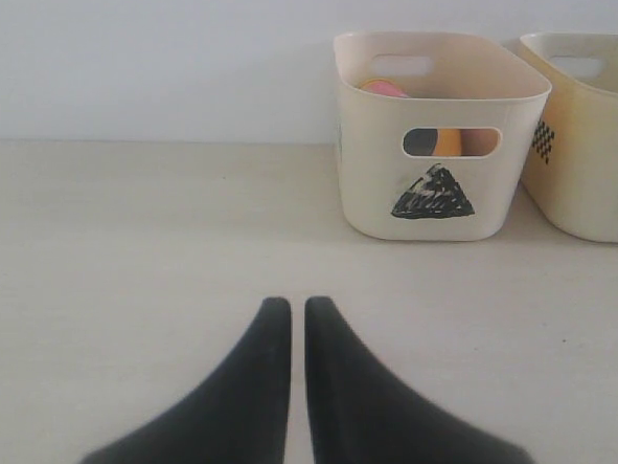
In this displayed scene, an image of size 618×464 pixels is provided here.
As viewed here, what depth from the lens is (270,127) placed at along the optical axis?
2.212ft

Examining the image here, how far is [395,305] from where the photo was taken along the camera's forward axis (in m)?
0.417

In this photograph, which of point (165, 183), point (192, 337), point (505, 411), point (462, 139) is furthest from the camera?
point (165, 183)

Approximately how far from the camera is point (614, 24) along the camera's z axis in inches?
24.07

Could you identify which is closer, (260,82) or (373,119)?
(373,119)

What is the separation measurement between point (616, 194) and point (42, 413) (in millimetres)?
468

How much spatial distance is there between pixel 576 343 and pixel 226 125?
1.549 ft

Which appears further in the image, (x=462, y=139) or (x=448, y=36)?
(x=448, y=36)

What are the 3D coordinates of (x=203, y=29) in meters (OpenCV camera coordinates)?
(-0.126, -0.240, 0.605)

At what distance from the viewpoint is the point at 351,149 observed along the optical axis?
1.495 ft

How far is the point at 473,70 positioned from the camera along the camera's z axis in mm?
594

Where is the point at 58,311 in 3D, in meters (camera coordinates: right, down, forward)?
(-0.193, 0.061, 0.398)

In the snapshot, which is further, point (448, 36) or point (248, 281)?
point (448, 36)

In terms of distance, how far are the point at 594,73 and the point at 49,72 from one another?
657 millimetres

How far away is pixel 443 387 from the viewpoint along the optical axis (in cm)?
35.0

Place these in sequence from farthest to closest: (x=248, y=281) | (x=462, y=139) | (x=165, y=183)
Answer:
(x=165, y=183), (x=462, y=139), (x=248, y=281)

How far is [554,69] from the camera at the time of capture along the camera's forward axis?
47.9cm

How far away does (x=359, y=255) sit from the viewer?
18.65 inches

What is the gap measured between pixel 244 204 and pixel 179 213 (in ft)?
0.222

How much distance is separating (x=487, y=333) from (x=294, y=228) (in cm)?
20.3

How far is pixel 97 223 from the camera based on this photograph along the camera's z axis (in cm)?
50.6

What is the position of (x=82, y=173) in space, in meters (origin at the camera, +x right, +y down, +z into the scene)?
(-0.264, -0.068, 0.596)

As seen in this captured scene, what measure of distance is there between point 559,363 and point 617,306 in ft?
0.314
